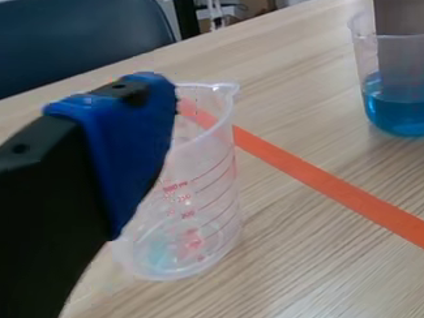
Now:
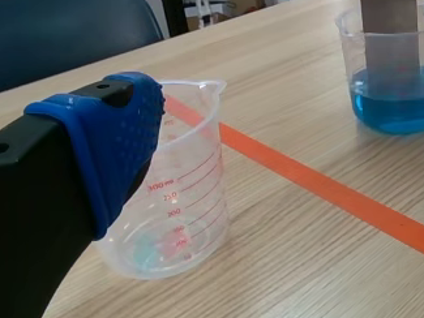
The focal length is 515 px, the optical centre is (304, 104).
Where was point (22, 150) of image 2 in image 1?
[47, 152]
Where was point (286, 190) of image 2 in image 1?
[299, 192]
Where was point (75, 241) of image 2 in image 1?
[90, 242]
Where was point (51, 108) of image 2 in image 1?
[70, 109]
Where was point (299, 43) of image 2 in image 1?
[311, 45]
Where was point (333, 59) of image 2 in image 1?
[345, 61]
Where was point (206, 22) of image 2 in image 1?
[218, 25]
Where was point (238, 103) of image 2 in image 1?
[250, 105]
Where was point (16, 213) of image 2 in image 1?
[41, 213]
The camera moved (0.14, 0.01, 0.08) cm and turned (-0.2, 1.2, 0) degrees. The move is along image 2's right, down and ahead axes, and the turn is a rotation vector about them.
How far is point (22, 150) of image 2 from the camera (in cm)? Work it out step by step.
Same point in image 1: (47, 152)
Lens distortion: small
Corrected for the turn = (47, 152) rotated by (0.2, -1.2, 0) degrees = (33, 151)
Shift in x = 33 − 22 = 11 px
Pixels from centre = 33 − 304 = -271 px
Depth = (focal length × move right − pixels from centre × move ahead) / shift = (515 × 0.14 − (-271) × 0.08) / 11 = (72.1 − (-21.68)) / 11 = 93.78 / 11 = 8.5 cm
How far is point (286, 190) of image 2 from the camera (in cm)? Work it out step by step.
Same point in image 1: (299, 192)
Lens distortion: small
Corrected for the turn = (299, 192) rotated by (0.2, -1.2, 0) degrees = (288, 190)
Shift in x = 288 − 286 = 2 px, too small to triangulate
Estimated depth ≈ 35.0 cm
